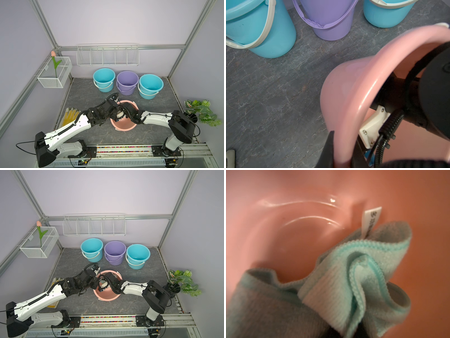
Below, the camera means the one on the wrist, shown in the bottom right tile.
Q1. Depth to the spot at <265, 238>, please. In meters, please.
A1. 0.080 meters

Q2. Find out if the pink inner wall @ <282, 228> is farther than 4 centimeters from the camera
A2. yes

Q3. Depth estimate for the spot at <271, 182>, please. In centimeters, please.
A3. 6.6 centimeters

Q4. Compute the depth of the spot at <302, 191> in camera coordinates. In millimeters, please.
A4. 76 millimeters

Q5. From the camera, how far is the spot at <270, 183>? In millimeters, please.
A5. 66 millimeters

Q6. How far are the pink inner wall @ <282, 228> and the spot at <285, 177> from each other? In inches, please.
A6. 1.4 inches

